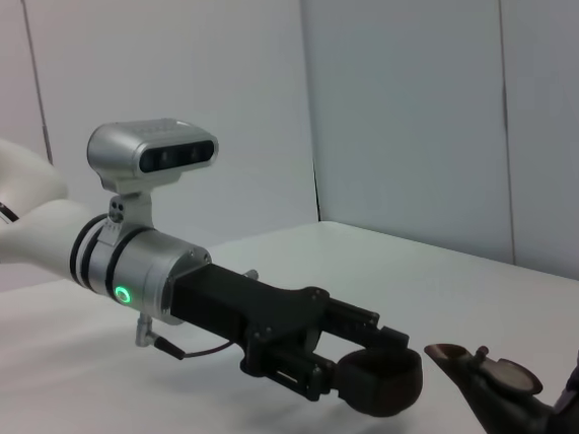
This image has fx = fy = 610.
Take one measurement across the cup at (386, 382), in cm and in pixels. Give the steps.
Physical size ≈ 5.2 cm
Opposite edges: (335, 382), (422, 382)
Size in the image = 422 − 335 = 87 px
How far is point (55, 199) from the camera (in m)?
0.482
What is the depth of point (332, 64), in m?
0.935
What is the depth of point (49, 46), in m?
0.797
